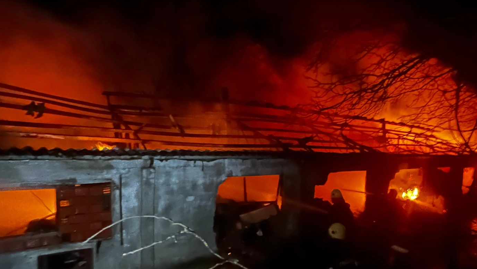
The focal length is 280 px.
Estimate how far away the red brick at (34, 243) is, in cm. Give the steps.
Edge pixels: (25, 244), (40, 242)
True span ≈ 33.2 cm
Span in the image = √((40 − 25)² + (244 − 242)²) = 15 px
Depth = focal length × true span / span in the image = 280 × 33.2 / 15 = 619.7 cm
